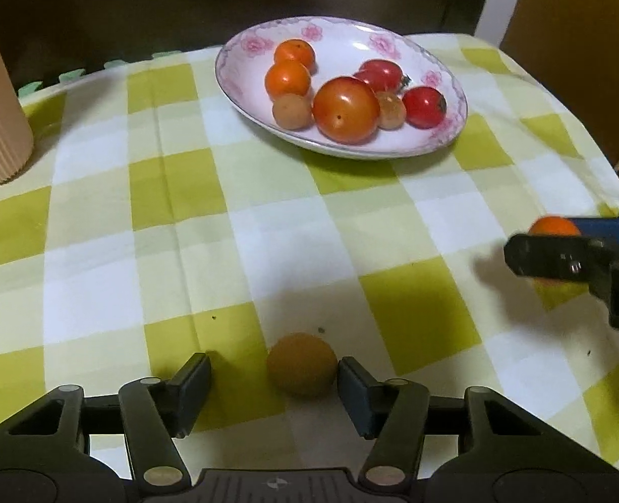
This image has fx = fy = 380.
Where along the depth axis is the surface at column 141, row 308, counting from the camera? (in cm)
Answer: 17.5 centimeters
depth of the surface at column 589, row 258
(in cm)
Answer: 11.3 centimeters
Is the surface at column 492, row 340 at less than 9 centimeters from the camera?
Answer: nope
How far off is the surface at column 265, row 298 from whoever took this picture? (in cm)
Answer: 18.9 centimeters
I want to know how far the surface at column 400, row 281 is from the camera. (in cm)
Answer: 20.6 centimeters
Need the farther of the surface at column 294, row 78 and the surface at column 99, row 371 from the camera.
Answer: the surface at column 294, row 78
